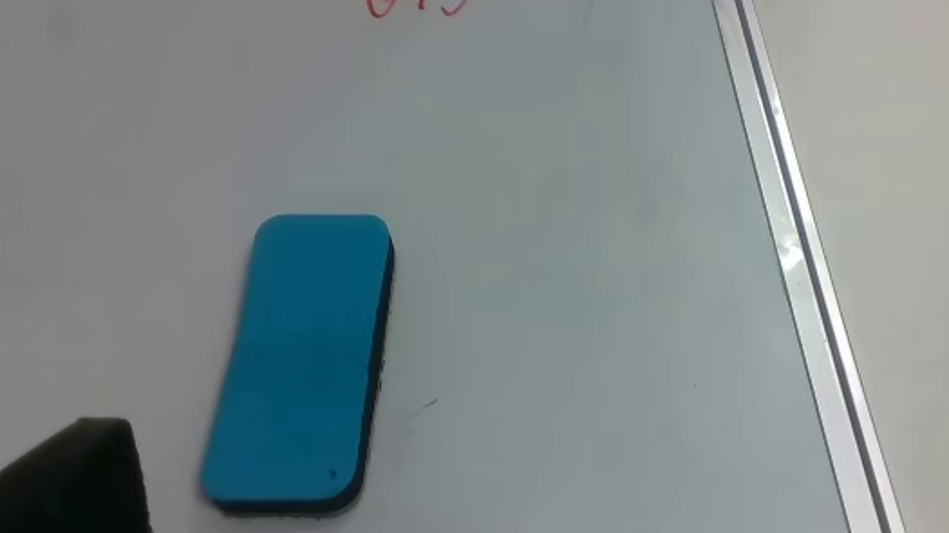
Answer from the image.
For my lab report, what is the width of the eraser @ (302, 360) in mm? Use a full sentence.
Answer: The physical width of the eraser @ (302, 360) comes out to 57 millimeters.
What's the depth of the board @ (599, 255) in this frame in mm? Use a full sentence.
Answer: The camera is separated from the board @ (599, 255) by 453 millimeters.
